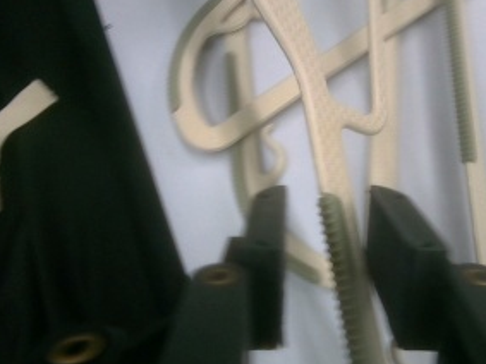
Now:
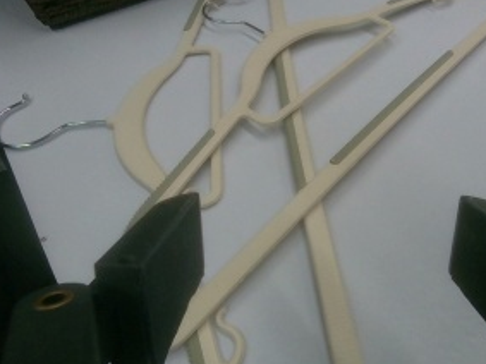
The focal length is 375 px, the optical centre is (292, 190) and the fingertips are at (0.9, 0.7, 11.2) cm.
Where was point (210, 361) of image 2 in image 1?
[251, 170]
